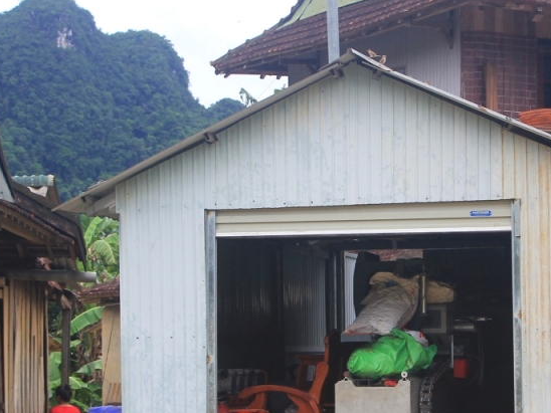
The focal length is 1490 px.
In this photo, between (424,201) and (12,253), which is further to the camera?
(12,253)

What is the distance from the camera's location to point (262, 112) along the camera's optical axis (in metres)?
13.5

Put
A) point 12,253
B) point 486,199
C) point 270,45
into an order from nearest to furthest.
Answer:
point 486,199 < point 12,253 < point 270,45

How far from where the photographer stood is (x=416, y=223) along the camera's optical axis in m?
13.0

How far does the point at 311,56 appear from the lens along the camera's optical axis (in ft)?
81.7

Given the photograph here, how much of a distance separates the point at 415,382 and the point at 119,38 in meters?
51.6

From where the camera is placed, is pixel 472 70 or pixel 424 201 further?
pixel 472 70

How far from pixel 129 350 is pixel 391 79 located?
11.1 ft

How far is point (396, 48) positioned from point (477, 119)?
1102cm

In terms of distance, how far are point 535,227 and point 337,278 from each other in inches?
202

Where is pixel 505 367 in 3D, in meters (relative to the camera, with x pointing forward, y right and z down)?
(16.14, 2.51, 1.75)

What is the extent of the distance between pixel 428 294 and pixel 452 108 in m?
2.73

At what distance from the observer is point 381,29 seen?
22.5 metres

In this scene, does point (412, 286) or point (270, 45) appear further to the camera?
point (270, 45)

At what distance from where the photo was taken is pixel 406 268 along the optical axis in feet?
50.7

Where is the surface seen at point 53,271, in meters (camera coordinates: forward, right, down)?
(21.39, -3.13, 0.93)

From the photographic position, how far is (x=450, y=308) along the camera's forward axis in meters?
15.3

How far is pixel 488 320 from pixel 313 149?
3.46 m

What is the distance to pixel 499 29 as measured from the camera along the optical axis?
22080 mm

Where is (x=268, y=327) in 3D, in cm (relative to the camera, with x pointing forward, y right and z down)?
(1673, -7, 135)

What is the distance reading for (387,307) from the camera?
565 inches

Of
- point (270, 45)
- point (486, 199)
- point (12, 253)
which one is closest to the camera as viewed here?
point (486, 199)

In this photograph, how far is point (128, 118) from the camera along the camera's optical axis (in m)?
57.0
